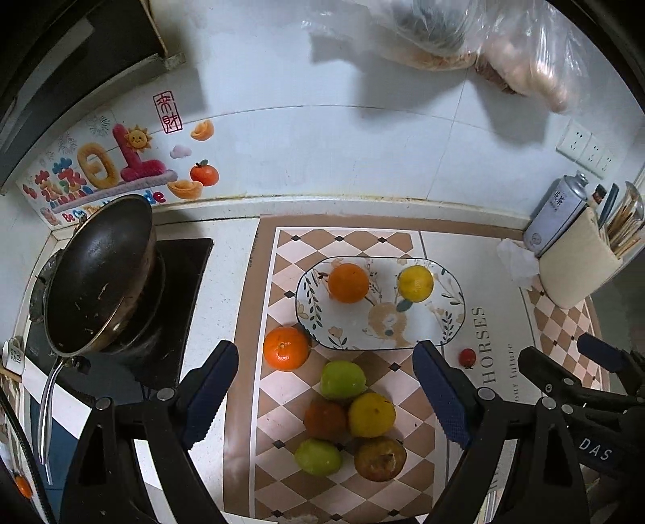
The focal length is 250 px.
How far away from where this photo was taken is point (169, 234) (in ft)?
1.571

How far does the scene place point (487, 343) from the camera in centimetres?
35.1

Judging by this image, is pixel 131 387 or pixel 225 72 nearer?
pixel 225 72

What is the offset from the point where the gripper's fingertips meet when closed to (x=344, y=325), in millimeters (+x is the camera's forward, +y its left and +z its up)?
(237, -31, -43)

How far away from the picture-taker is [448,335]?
338 millimetres

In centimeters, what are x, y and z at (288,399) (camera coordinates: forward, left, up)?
(31.7, 5.1, -17.7)

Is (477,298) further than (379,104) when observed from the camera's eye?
Yes

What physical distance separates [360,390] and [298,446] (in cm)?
12.1

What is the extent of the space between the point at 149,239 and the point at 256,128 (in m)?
0.236

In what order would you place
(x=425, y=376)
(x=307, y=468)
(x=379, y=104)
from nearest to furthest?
(x=425, y=376), (x=307, y=468), (x=379, y=104)

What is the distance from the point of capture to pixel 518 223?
1.559ft

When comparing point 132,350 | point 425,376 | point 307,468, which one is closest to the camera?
point 425,376

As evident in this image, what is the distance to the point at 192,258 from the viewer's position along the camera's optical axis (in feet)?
1.440

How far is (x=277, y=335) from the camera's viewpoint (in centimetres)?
31.9

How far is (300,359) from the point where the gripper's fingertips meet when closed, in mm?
204

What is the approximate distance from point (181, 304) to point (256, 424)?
243 millimetres

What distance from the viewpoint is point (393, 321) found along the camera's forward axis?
370 mm

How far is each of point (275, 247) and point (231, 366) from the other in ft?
1.196

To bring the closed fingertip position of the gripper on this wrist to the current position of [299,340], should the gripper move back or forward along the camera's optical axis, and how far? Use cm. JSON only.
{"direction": "forward", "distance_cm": 19.0}

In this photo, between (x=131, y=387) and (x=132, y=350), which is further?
(x=132, y=350)

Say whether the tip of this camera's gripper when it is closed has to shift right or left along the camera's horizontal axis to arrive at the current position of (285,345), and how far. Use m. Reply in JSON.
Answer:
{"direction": "left", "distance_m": 0.051}

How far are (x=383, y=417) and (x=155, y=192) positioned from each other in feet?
1.949

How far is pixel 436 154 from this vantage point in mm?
366

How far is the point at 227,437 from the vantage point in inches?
11.10

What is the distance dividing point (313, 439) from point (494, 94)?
0.566 m

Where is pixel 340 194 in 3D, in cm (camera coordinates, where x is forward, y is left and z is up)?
(46.4, -3.0, 15.5)

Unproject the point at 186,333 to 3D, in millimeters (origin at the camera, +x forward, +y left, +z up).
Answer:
(361, 233, -101)
